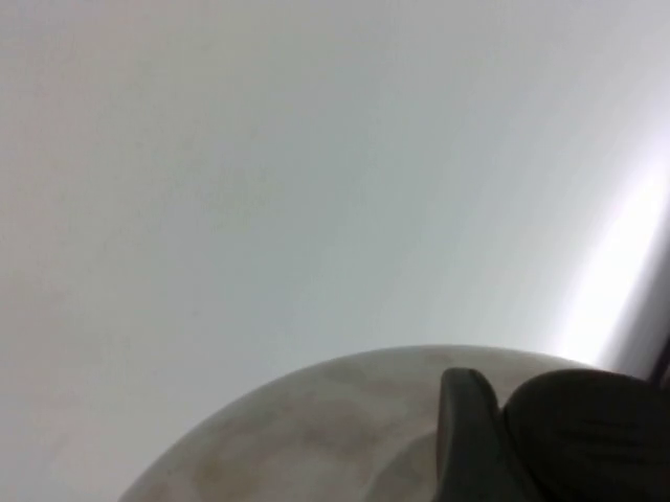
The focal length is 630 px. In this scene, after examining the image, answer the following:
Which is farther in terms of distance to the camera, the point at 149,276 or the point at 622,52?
the point at 622,52

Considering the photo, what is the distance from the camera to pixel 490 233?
18.68 inches

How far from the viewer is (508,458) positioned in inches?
3.21

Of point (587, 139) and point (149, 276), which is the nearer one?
point (149, 276)

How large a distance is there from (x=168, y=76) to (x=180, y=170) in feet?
0.148

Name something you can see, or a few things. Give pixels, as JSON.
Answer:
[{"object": "knob", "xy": [592, 428]}]

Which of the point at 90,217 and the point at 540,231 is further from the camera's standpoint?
the point at 540,231

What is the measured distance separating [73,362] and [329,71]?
19.9 cm

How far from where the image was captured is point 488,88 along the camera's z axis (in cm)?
40.5

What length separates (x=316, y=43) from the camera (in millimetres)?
324

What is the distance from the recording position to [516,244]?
50.0 cm

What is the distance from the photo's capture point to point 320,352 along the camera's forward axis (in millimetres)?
427

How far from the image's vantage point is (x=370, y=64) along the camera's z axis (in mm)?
347

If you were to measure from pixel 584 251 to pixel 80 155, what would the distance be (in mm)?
433

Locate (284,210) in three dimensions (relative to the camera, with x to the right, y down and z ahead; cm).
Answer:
(-2.7, -2.8, 36.1)

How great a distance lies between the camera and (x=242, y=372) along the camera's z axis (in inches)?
15.75

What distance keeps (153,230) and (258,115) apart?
7.8 centimetres

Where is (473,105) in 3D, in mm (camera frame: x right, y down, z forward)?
(91, -99, 404)
